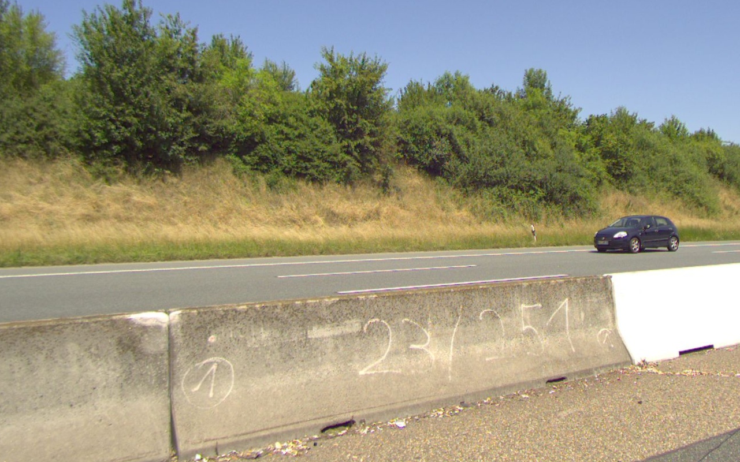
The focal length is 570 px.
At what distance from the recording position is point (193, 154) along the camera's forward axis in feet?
89.9

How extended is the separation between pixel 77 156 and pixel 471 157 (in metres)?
20.1

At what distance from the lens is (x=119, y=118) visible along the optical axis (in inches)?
991

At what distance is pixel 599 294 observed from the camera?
5259 millimetres

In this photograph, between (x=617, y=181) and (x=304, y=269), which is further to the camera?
(x=617, y=181)

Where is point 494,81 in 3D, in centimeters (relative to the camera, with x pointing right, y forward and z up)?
(1169, 5202, 1343)

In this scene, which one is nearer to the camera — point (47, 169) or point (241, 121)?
point (47, 169)

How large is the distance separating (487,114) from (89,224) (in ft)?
77.4

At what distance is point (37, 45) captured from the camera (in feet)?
88.7

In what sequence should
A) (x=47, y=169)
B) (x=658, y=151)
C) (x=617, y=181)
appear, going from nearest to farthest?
(x=47, y=169) < (x=617, y=181) < (x=658, y=151)

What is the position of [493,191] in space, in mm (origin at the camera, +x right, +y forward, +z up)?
(7076, 32303, 2188)

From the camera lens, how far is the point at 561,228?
29.0 metres

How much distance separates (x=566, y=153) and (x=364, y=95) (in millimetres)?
15048

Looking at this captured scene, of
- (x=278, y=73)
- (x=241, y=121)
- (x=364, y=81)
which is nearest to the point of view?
(x=241, y=121)

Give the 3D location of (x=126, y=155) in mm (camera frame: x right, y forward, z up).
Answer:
(-10845, 25778, 3274)

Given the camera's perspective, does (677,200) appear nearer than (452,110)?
No

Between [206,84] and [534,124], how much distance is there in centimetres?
2226

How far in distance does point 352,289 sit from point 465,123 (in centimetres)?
2666

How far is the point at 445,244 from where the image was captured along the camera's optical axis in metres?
24.6

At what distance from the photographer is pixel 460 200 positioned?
104 ft

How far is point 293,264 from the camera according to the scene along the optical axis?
16.1m

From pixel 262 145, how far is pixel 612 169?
27136 mm

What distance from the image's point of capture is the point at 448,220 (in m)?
29.8
